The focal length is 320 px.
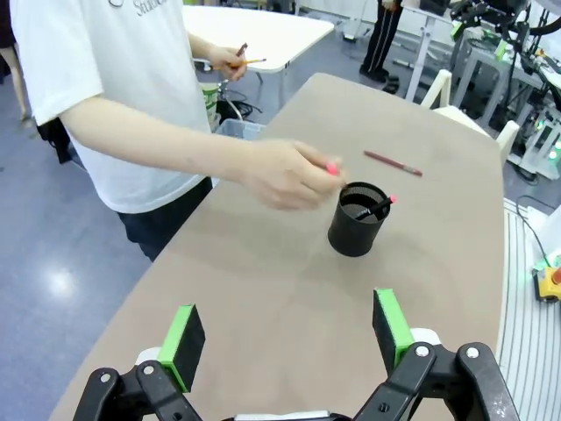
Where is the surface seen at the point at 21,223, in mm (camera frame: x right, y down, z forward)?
(-1780, 43, 1650)

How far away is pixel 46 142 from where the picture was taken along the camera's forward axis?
215.7cm

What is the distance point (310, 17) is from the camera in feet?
11.698

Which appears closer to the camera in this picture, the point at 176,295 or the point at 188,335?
the point at 188,335

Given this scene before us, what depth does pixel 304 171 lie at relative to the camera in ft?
1.254

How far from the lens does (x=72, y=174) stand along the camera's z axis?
1932 millimetres

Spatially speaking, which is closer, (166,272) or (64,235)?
(166,272)

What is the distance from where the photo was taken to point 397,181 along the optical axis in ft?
2.132

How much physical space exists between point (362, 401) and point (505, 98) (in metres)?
2.874

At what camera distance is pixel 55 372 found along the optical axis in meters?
1.156

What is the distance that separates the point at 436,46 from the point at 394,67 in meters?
1.039

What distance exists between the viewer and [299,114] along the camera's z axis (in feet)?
2.528

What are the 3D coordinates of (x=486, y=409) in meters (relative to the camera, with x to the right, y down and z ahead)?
(0.057, 0.054, 0.064)

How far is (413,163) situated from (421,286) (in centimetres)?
31.2

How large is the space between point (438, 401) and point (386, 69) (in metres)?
2.975

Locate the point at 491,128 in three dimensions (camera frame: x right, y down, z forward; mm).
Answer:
(1682, -712, 2110)

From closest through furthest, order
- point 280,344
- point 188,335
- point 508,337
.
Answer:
point 188,335
point 280,344
point 508,337

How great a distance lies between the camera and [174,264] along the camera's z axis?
1.676 feet

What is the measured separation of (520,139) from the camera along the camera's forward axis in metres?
2.099

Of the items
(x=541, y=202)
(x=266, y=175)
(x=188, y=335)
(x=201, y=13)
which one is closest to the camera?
(x=188, y=335)

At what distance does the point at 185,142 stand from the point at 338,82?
65.9 centimetres

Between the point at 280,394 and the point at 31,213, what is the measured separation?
2.182m

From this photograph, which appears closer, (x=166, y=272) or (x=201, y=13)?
(x=166, y=272)
